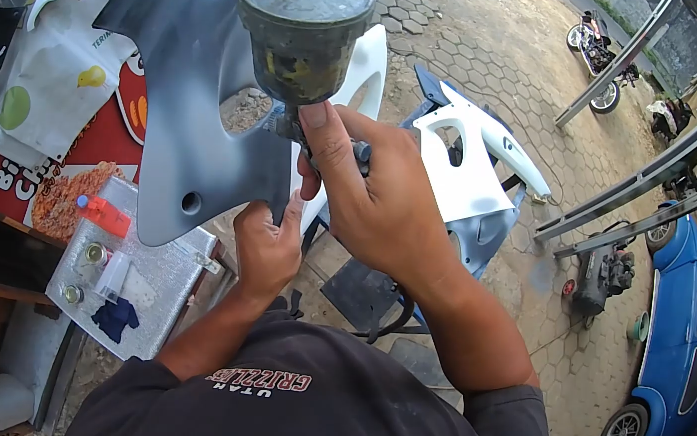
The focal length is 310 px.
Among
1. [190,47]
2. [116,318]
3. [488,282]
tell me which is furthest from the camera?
[488,282]

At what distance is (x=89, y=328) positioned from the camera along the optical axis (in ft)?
2.115

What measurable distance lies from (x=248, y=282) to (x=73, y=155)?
0.961 m

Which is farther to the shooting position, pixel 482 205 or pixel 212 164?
pixel 482 205

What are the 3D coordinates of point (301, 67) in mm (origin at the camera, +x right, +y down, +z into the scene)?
(-20, -70, 128)

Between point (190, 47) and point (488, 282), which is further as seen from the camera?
point (488, 282)

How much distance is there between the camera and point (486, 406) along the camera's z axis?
262 mm

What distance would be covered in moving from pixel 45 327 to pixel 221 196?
1683 millimetres

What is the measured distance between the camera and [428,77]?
1.159 metres

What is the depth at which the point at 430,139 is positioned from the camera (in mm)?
1029

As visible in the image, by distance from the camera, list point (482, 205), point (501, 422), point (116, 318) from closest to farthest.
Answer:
point (501, 422) → point (116, 318) → point (482, 205)

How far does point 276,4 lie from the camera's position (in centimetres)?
9.8

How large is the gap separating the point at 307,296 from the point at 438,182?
3.098 feet

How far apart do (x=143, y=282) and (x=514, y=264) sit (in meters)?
2.109

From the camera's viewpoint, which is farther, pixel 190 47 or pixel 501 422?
pixel 501 422

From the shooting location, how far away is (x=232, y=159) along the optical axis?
27.8cm

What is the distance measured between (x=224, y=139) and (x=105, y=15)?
0.581 feet

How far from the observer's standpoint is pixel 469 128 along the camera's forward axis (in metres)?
1.015

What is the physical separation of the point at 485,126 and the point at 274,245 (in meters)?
0.998

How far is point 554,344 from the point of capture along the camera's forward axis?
170.3 centimetres

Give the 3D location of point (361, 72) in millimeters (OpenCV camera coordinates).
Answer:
(29, -243, 476)

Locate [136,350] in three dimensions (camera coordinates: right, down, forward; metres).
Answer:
(-0.602, 0.408, 0.680)

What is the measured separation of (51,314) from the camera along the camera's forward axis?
944 mm
